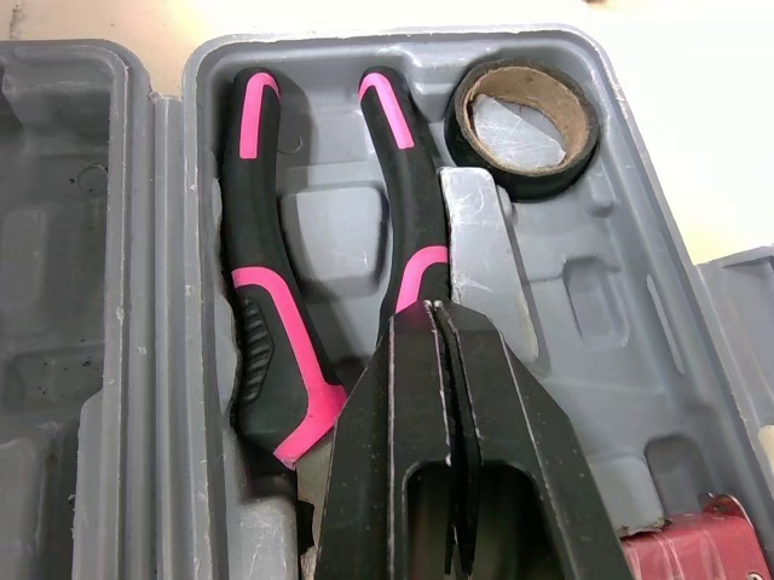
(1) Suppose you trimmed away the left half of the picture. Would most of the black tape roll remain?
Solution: yes
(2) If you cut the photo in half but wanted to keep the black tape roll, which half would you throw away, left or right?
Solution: left
